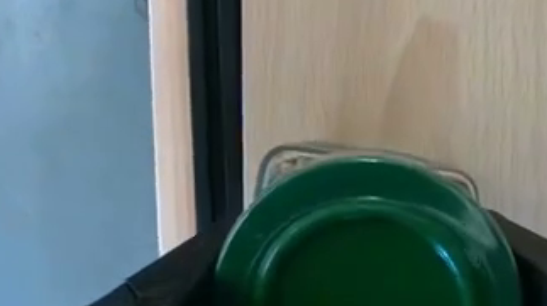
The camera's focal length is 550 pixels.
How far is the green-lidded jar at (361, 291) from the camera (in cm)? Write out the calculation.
True size: about 4.0 cm
Edge pixels: (217, 293), (519, 289)
Size in pixels = sqrt((519 - 217)^2 + (293 - 289)^2) = 302 px
Depth = focal length * true size / size in pixels = 550 * 4.0 / 302 = 7.3 cm
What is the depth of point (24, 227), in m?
1.108
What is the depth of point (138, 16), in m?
1.055
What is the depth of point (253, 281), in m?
0.072
